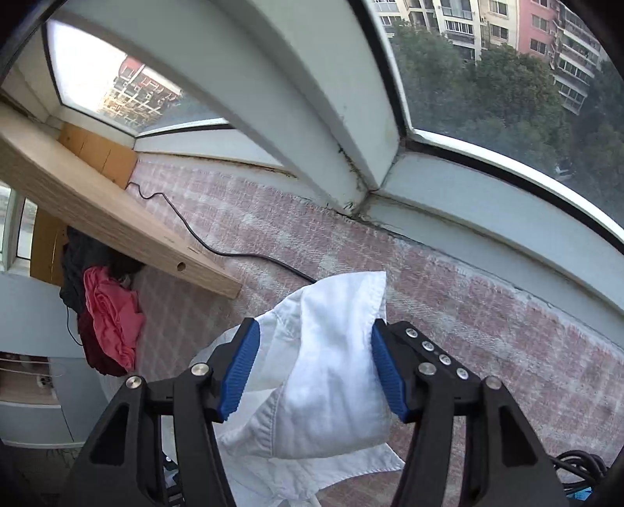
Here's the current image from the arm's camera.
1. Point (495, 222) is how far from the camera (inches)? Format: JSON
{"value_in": 4.6}
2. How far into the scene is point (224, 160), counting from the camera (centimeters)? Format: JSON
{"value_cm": 26.3}
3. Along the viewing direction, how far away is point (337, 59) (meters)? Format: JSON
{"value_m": 0.070}
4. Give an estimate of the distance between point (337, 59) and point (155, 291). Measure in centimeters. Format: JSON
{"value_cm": 36.0}
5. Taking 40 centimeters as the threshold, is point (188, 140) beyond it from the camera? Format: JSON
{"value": false}
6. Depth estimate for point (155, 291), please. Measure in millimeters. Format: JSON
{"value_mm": 301}
